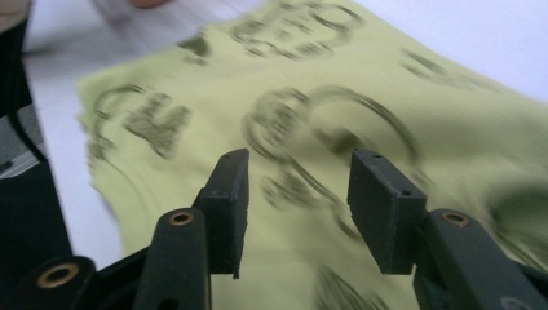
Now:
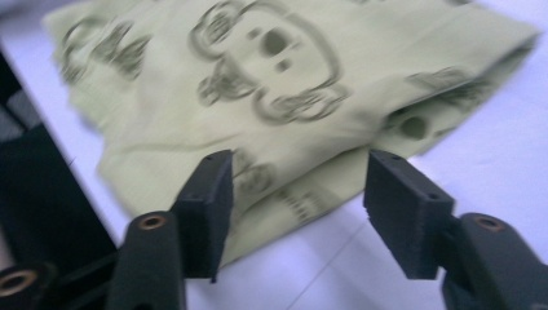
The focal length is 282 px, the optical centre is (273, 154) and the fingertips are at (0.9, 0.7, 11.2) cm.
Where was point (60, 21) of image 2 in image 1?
[91, 87]
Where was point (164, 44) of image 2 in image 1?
[212, 125]
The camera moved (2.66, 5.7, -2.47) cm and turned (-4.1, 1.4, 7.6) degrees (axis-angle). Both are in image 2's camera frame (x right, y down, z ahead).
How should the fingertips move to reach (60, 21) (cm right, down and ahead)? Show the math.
Match in image 1: (91, 87)
Lens distortion: small
Without the rotation = (91, 87) rotated by (4.1, -1.4, -7.6) degrees = (69, 90)
Parallax in y = 90 − 21 = 69 px
Pixels from centre = 90 − 154 = -64 px
Depth = (focal length × move down − pixels from centre × move ahead) ÷ parallax = (282 × 5.7 − (-64) × (-2.47)) ÷ 69 = (1607.4 − 158.08) ÷ 69 = 1449.32 ÷ 69 = 21.0 cm
Right of the camera ≈ -16.1 cm
Down from the camera ≈ -10.0 cm
From the fingertips = (right, down, depth) − fingertips = (-16.1, -10.0, 21.0) − (0.9, 0.7, 11.2) = (-17.0, -10.7, 9.8) cm
Is that point where the fingertips would close? no
